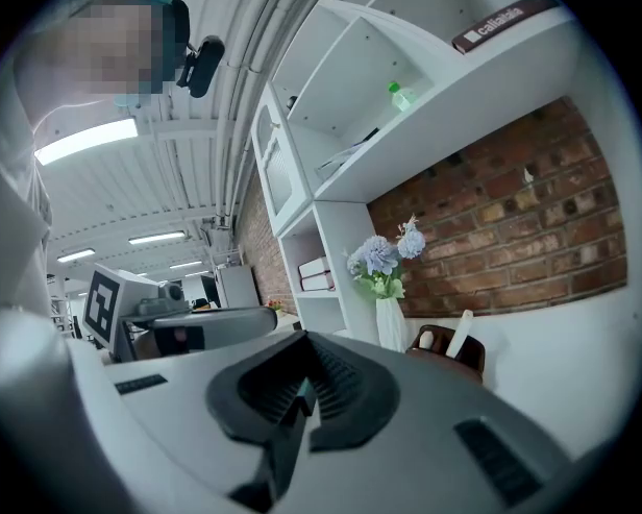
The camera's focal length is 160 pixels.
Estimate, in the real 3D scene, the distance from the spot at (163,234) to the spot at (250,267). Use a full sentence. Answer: The distance separating the spot at (163,234) and the spot at (250,267) is roughly 1.906 metres.
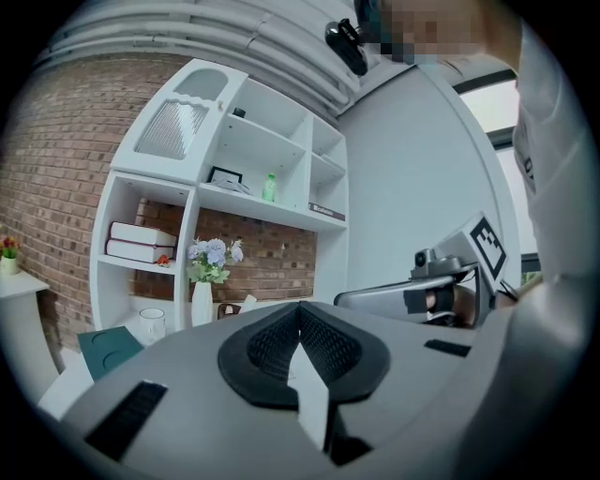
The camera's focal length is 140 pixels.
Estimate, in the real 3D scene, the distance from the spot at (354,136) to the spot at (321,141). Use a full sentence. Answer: The distance separating the spot at (354,136) and the spot at (321,141) is roughly 0.513 metres.
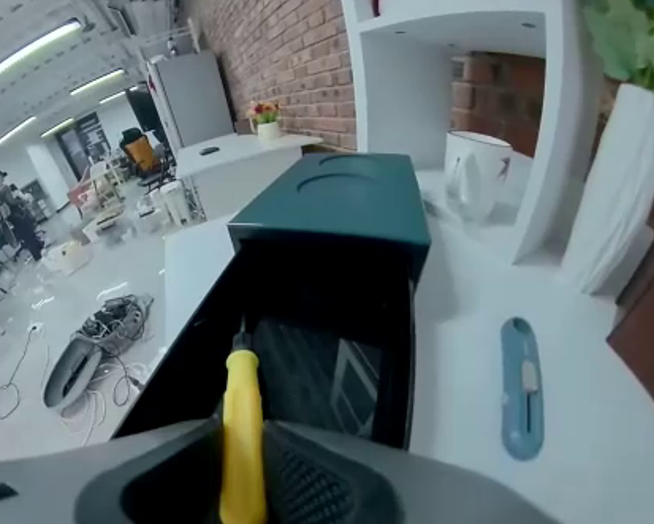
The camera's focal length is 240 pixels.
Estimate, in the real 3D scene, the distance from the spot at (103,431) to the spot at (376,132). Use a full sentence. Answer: The distance separating the spot at (103,431) and the spot at (376,132) is roughly 1.394 metres.
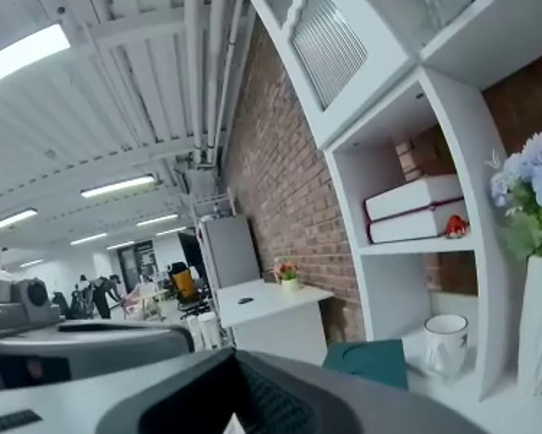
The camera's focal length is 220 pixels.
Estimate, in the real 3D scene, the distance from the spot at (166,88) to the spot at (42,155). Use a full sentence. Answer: The distance separating the spot at (166,88) and the spot at (42,155) is roughly 1.886 metres.
